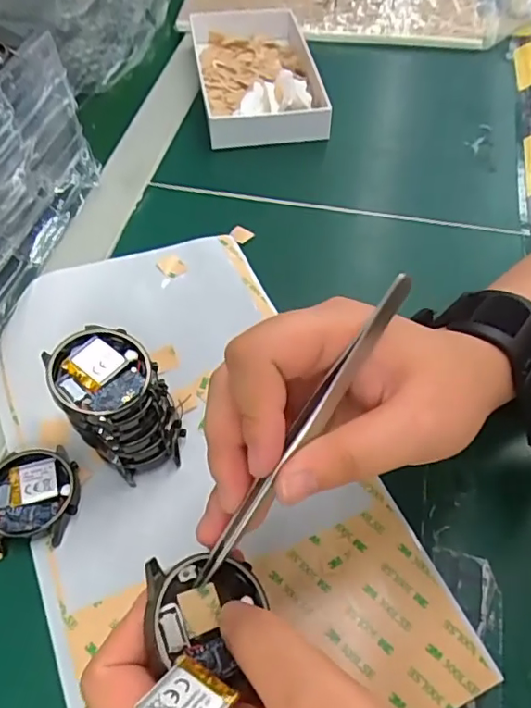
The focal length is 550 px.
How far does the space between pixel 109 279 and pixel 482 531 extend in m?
0.26

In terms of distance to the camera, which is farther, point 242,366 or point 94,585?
point 94,585

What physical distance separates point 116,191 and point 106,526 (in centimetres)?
26.6

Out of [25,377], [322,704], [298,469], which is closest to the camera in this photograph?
[322,704]

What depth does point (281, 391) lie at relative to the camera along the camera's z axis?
17.8 centimetres

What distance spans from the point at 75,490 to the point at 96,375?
65 millimetres

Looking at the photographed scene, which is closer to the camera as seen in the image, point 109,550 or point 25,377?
point 109,550

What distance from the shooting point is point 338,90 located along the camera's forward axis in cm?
62.7

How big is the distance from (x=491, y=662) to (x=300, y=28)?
1.824ft

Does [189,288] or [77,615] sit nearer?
[77,615]

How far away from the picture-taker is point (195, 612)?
192mm

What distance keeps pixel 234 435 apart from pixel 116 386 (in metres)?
0.09

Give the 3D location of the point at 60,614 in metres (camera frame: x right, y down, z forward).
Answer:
(-0.092, 0.118, 0.246)

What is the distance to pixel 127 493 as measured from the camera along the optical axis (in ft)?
0.92

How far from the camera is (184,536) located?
0.880ft

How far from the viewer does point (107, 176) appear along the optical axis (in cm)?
43.5

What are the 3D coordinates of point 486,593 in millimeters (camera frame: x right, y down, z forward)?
(102, 111, 247)

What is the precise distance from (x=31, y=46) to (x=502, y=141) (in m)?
0.36

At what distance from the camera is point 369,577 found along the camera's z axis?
0.824 feet

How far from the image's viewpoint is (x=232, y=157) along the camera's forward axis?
46.3 cm

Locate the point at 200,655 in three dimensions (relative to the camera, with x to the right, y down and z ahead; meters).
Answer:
(-0.022, 0.101, 0.180)

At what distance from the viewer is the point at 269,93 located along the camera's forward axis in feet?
1.50

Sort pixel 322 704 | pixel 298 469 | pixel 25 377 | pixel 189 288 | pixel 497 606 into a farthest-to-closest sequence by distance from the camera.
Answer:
pixel 189 288 > pixel 25 377 > pixel 497 606 > pixel 298 469 > pixel 322 704
